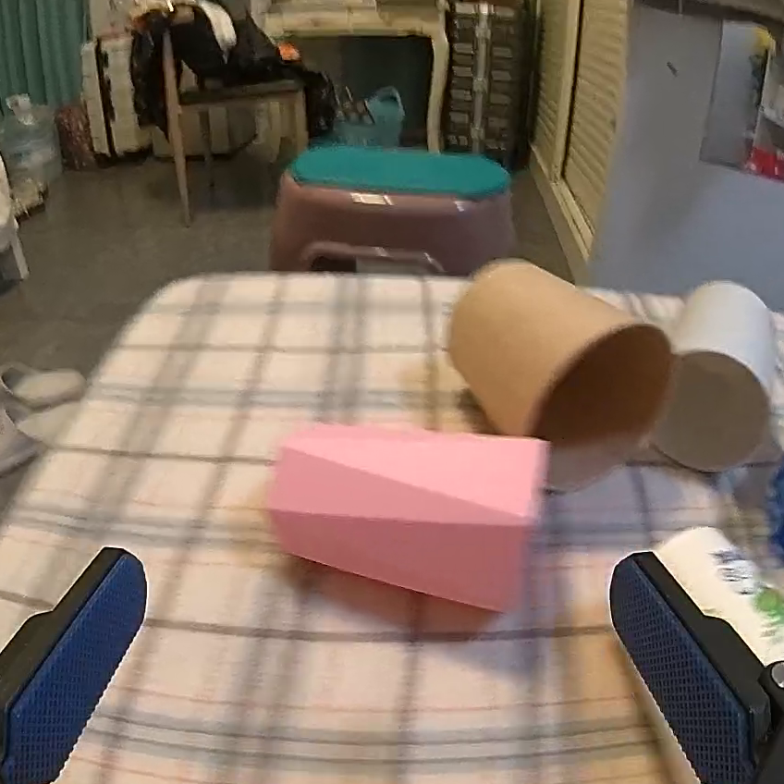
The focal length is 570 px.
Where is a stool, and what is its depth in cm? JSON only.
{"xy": [349, 204], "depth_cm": 69.9}
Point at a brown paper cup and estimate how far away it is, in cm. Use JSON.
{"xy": [559, 367], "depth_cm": 21.0}
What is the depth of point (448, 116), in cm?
209.1
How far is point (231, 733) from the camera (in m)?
0.167
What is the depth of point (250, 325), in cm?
36.1
